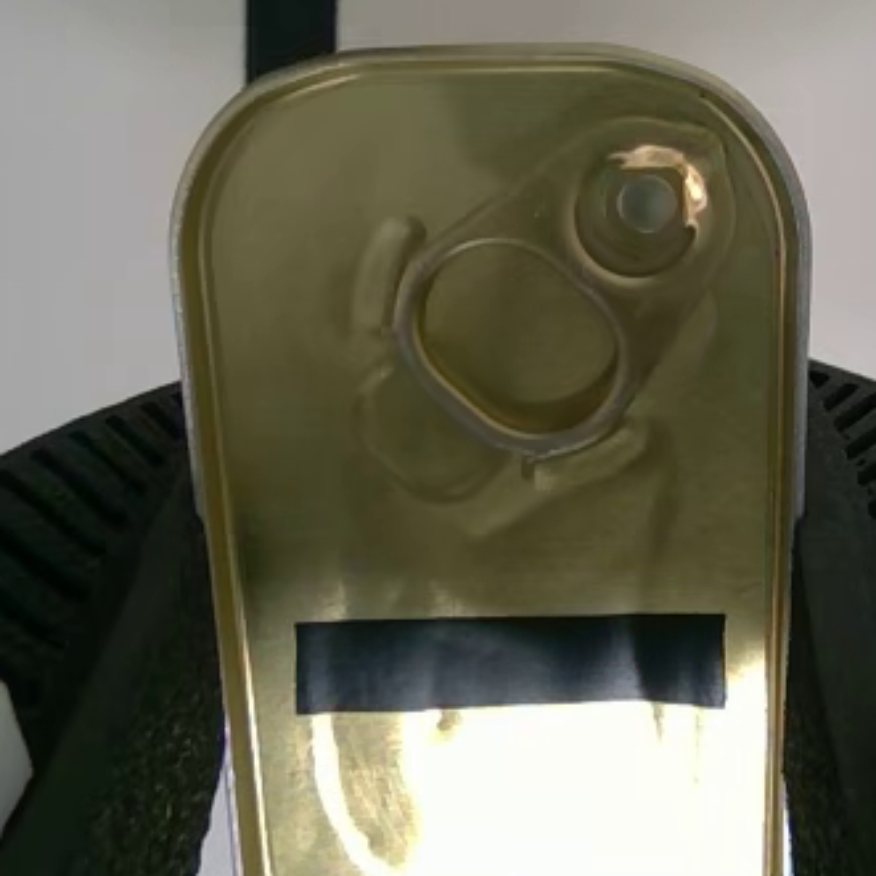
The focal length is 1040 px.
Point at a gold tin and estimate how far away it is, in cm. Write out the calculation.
Pixel: (490, 284)
Endpoints: (202, 502), (797, 502)
Apparent span = 797 - 202 = 595 px
Physical span ≈ 5.2 cm
Distance = focal length × physical span / apparent span = 1040 × 5.2 / 595 = 9.1 cm
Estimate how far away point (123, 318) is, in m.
0.22
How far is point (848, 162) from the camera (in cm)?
21.9
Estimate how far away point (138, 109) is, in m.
0.21
